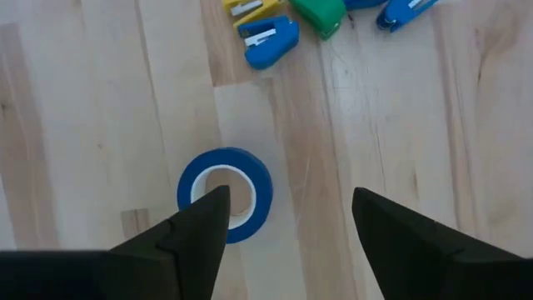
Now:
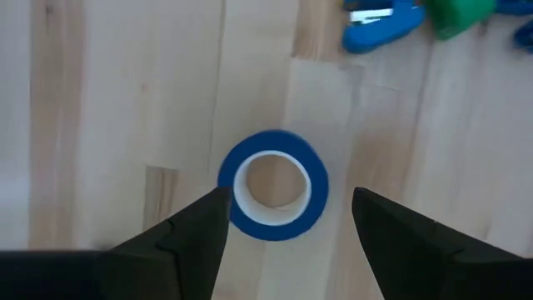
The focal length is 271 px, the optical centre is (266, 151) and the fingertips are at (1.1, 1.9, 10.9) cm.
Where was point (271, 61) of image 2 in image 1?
[198, 95]
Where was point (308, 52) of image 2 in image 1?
[225, 78]
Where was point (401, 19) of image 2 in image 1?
[284, 34]
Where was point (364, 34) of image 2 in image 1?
[259, 53]
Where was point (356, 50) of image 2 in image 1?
[261, 66]
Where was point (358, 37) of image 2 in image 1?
[255, 56]
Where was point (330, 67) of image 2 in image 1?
[245, 86]
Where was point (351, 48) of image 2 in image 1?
[256, 66]
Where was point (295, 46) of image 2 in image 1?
[213, 77]
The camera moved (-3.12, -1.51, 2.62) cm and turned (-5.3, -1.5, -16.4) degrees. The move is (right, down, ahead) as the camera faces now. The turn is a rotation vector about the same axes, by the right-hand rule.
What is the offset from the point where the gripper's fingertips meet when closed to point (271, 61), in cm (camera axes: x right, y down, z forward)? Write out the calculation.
In image 1: (198, 95)
Lens distortion: small
Corrected for the turn = (198, 95) rotated by (5.3, 1.5, 16.4) degrees = (226, 53)
Parallax in x = 226 - 271 = -45 px
Pixels from centre = 226 - 266 = -40 px
Depth = (focal length * move right - pixels from centre * move ahead) / parallax = (271 * (-3.12) - (-40) * 2.62) / (-45) = (-845.52 - (-104.8)) / (-45) = -740.72 / (-45) = 16.5 cm
Right of the camera = (x - centre x) * depth / focal length = (271 - 266) * 16.5 / 271 = 0.3 cm
Down from the camera = (y - centre y) * depth / focal length = (61 - 151) * 16.5 / 271 = -5.5 cm
Offset = (right, down, depth) - fingertips = (0.3, -5.5, 16.5) - (1.1, 1.9, 10.9) = (-0.8, -7.4, 5.6) cm
Between the fingers? no
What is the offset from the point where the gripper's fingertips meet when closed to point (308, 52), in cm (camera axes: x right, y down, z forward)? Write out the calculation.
In image 1: (225, 78)
Lens distortion: small
Corrected for the turn = (225, 78) rotated by (5.3, 1.5, 16.4) degrees = (257, 43)
Parallax in x = 257 - 308 = -51 px
Pixels from centre = 257 - 266 = -9 px
Depth = (focal length * move right - pixels from centre * move ahead) / parallax = (271 * (-3.12) - (-9) * 2.62) / (-51) = (-845.52 - (-23.58)) / (-51) = -821.94 / (-51) = 16.1 cm
Right of the camera = (x - centre x) * depth / focal length = (308 - 266) * 16.1 / 271 = 2.5 cm
Down from the camera = (y - centre y) * depth / focal length = (52 - 151) * 16.1 / 271 = -5.9 cm
Offset = (right, down, depth) - fingertips = (2.5, -5.9, 16.1) - (1.1, 1.9, 10.9) = (1.4, -7.8, 5.2) cm
Between the fingers? no
